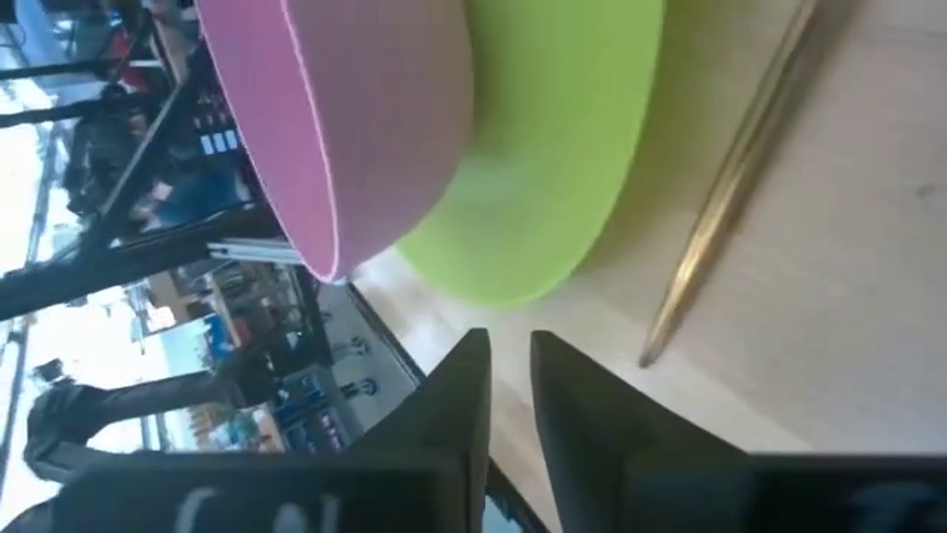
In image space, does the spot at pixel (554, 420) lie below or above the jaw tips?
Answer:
Below.
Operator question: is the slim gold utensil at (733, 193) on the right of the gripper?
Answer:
Yes.
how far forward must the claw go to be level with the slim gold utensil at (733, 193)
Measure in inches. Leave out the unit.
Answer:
0.8
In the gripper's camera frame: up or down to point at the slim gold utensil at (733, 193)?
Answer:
up
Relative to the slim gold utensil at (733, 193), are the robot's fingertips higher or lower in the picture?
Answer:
Lower.
